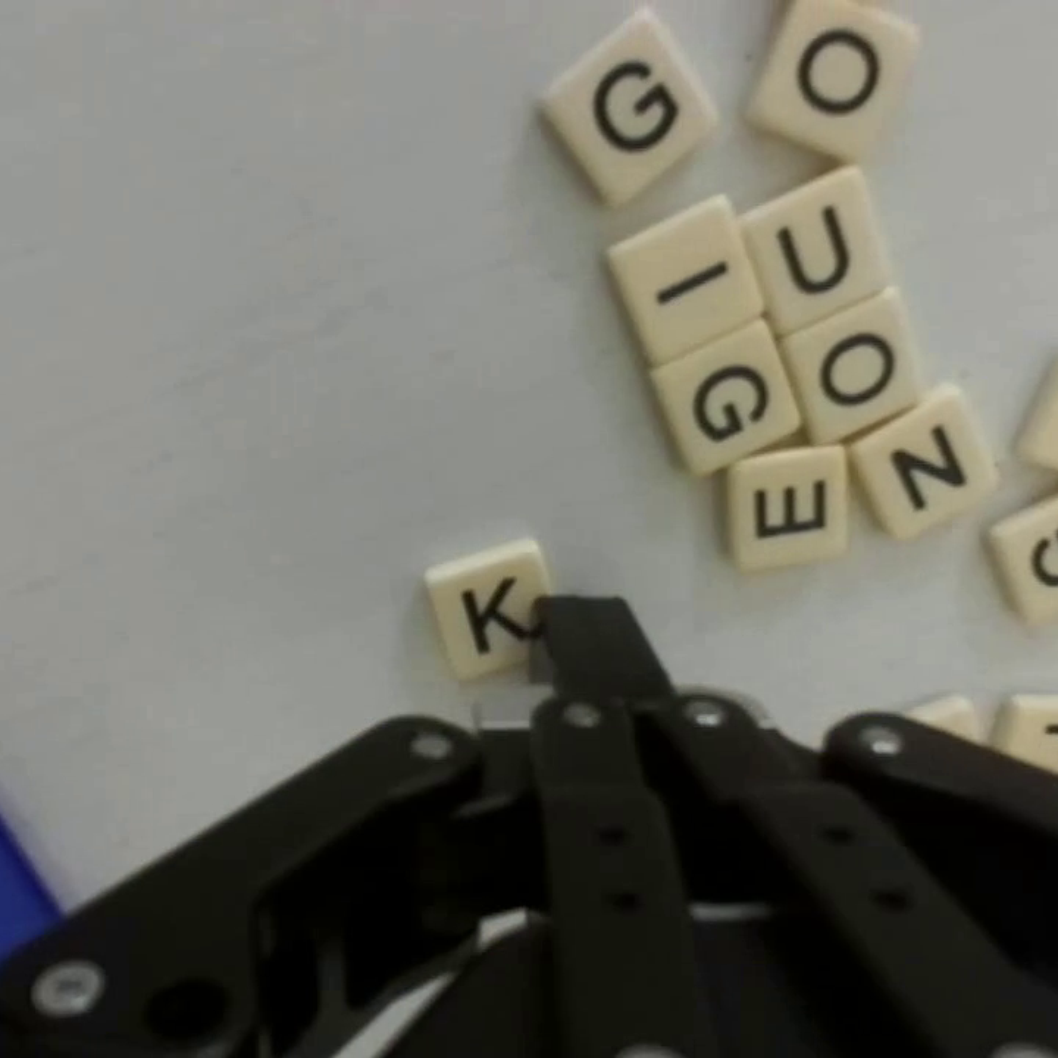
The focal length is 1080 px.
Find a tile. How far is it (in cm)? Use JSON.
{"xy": [632, 115], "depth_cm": 15.0}
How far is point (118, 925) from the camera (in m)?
0.092
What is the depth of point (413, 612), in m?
0.174
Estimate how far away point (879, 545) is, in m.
0.178
